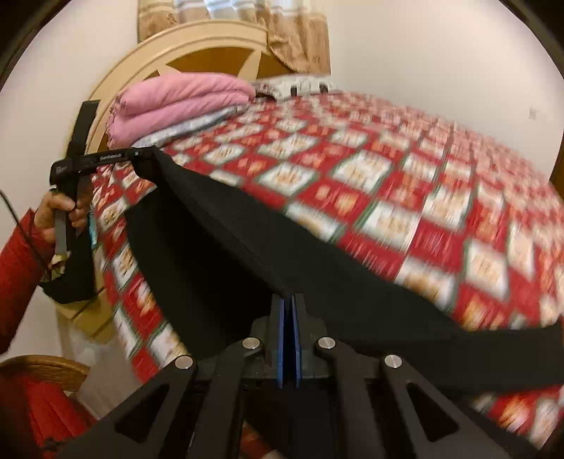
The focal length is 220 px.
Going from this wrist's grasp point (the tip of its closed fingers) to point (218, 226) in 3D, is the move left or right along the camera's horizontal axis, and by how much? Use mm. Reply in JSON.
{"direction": "left", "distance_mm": 52}

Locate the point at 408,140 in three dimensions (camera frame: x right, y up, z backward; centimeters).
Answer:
(36.3, 29.9, -50.7)

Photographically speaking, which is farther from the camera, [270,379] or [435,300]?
[435,300]

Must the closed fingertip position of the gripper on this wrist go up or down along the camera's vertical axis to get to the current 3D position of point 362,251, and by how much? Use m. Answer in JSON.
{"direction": "up", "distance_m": 0.026}

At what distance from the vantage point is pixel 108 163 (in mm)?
200

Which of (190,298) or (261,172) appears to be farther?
(261,172)

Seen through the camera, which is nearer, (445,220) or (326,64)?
(445,220)

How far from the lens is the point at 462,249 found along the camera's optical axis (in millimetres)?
233

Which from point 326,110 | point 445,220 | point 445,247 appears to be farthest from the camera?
point 326,110

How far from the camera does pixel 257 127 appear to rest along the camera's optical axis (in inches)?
23.06

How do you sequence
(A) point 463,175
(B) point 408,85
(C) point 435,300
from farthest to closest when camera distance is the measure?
(B) point 408,85 → (A) point 463,175 → (C) point 435,300

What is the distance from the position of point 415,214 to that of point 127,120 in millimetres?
787

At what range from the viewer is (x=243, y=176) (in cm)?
38.1

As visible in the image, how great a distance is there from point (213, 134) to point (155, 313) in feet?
1.848

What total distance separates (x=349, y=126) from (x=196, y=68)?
87.0 cm

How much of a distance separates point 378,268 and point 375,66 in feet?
6.909

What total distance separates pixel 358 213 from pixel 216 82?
27.99 inches

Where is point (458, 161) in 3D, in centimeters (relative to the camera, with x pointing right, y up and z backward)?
(50.2, 23.5, -43.9)

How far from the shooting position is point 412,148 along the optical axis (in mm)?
469

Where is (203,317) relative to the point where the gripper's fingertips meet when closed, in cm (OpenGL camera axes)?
(-8.6, -4.2, -7.9)

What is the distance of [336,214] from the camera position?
0.295 metres

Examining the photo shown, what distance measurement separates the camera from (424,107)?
1360 mm

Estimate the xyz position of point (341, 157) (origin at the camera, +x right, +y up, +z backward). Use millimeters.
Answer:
(120, 177, -416)

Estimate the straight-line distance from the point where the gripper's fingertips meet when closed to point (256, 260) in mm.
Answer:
36

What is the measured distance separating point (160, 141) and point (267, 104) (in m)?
0.517

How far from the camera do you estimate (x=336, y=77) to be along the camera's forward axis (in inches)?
61.69

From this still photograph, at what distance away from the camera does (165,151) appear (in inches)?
21.06
